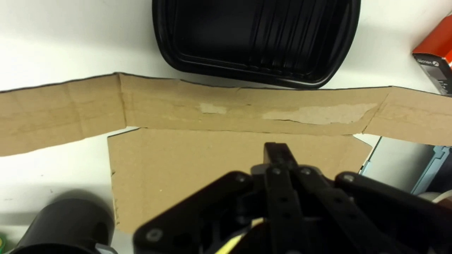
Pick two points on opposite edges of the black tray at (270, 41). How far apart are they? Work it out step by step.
Actual size ≈ 24.4 cm
Opposite edges: (158, 44), (351, 44)
Apparent size = 351 - 158 = 193 px
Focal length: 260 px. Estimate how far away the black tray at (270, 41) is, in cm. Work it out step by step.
Depth = focal length * actual size / apparent size = 260 * 24.4 / 193 = 32.9 cm
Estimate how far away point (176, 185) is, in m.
0.27
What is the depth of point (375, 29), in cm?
36.9
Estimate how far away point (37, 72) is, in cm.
31.4
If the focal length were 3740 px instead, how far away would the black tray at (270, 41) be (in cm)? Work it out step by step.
Depth = focal length * actual size / apparent size = 3740 * 24.4 / 193 = 472.8 cm
